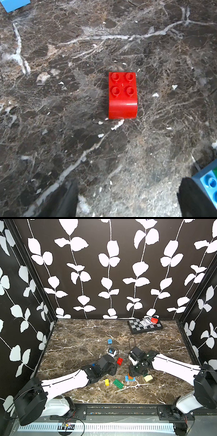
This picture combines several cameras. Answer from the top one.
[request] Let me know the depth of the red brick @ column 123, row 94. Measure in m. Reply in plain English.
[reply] The red brick @ column 123, row 94 sits 0.203 m from the camera.
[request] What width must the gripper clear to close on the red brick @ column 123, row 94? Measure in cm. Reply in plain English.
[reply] The real-world width of the red brick @ column 123, row 94 is close to 3.1 cm.
